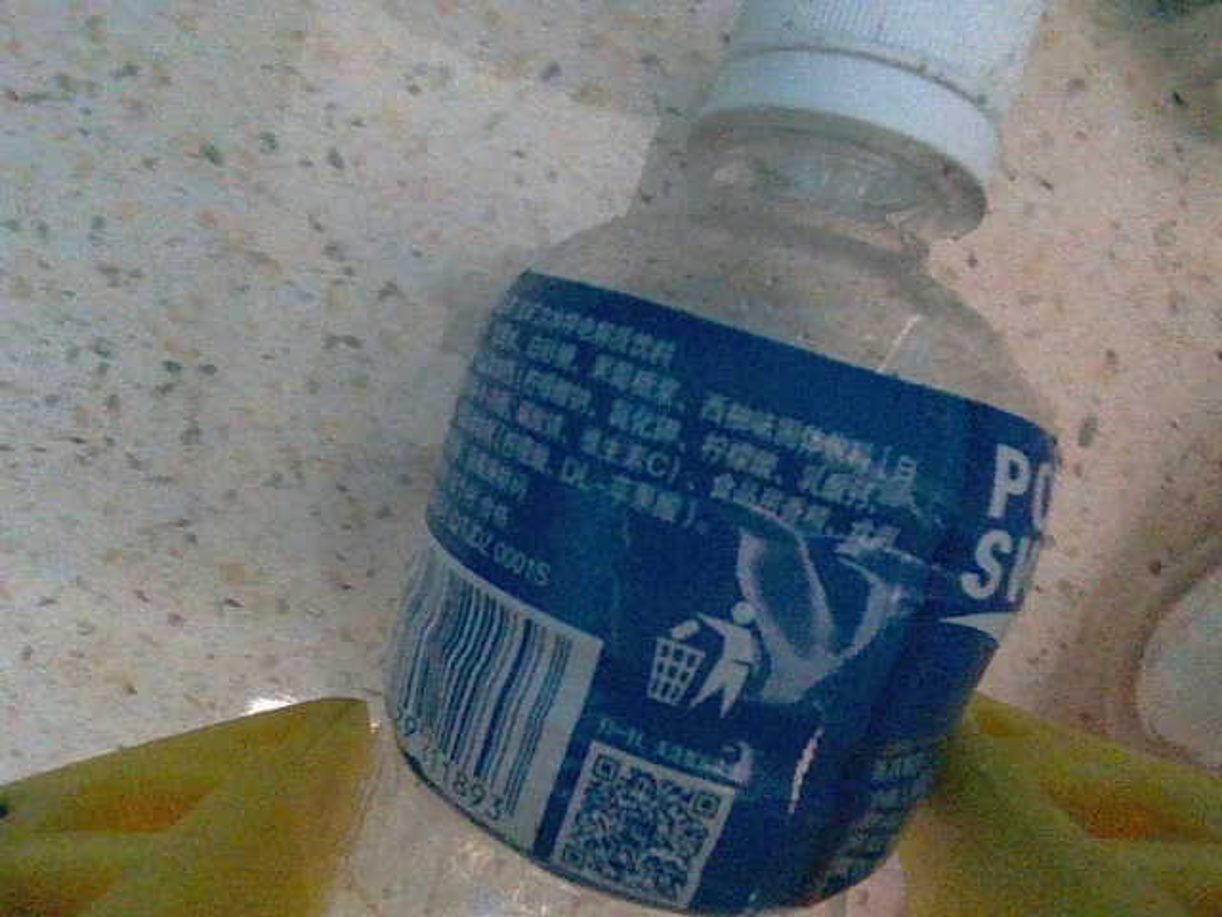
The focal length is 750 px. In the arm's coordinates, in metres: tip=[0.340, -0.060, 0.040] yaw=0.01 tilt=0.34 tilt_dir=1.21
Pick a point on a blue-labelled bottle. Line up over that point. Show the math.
Blue-labelled bottle: at (724, 574)
Spot straight below the gripper: (620, 730)
Offset right in the picture ≈ 0.006 m
Offset up in the picture ≈ 0.028 m
Picture right, in the arm's axes = (cos(yaw), sin(yaw)) = (cos(0.01), sin(0.01)) = (1.000, 0.010)
Picture up, in the arm's axes = (-sin(yaw), cos(yaw)) = (-0.010, 1.000)
Move = offset right × picture right + offset up × picture up = 0.006 × (1.000, 0.010) + 0.028 × (-0.010, 1.000) = (0.006, 0.028) m
Goal = tip + move = (0.340, -0.060) + (0.006, 0.028) = (0.346, -0.032) m
Length of the move = √(0.006² + 0.028²) = 0.029 m
Lined up already (within 0.02 m)? 0.029 ≥ 0.02, so no
